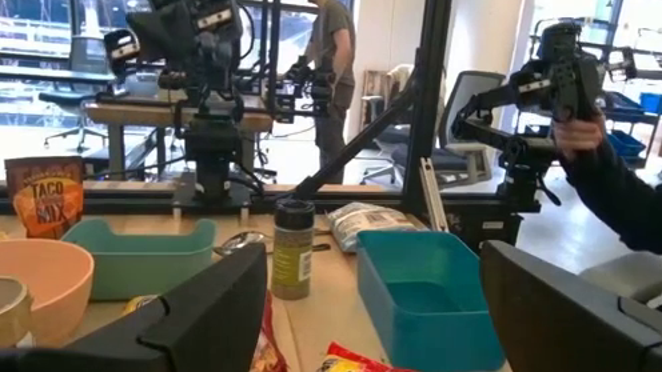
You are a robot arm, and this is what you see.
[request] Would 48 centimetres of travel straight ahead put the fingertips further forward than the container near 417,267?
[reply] yep
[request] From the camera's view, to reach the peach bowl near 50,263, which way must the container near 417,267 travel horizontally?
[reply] left
